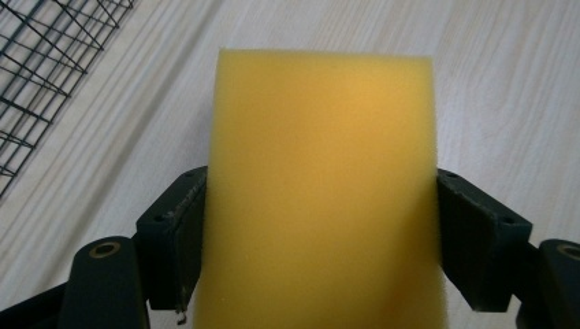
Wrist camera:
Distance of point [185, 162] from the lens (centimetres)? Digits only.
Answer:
13.2
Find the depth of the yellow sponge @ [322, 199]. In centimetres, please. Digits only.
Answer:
8.1
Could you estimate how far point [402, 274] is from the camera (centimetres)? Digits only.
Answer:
8.0
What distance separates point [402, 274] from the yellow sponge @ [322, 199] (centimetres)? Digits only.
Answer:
3.0
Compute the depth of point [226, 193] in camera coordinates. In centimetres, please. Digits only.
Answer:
8.2
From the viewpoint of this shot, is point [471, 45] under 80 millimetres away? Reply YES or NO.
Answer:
NO
